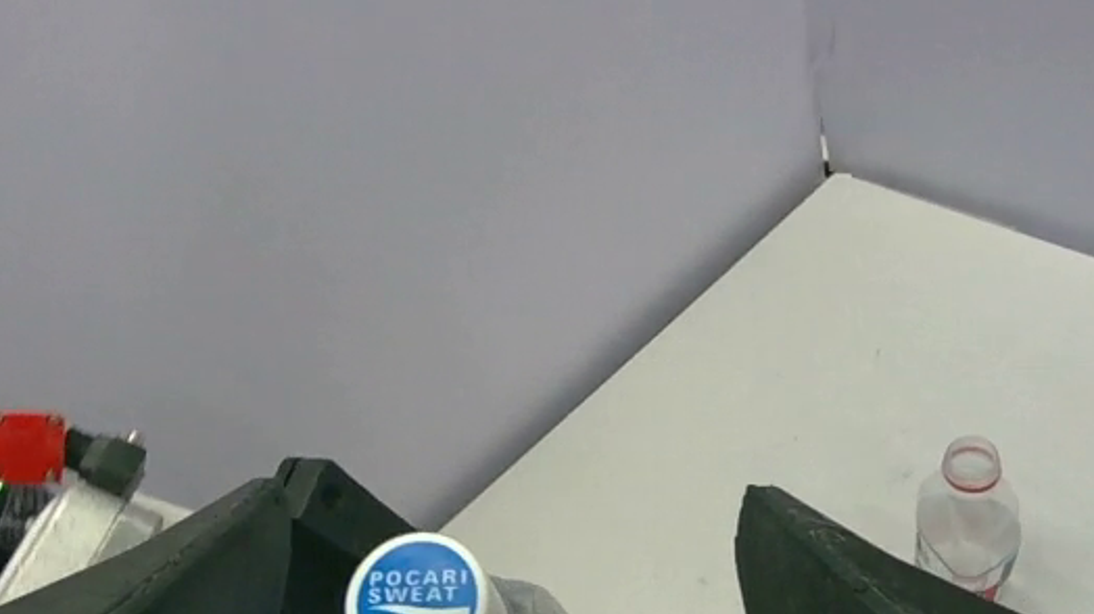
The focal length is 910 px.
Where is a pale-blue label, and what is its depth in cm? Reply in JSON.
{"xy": [420, 583], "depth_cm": 18.3}
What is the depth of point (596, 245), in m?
0.833
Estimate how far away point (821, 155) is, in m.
0.992
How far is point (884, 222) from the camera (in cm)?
91.5
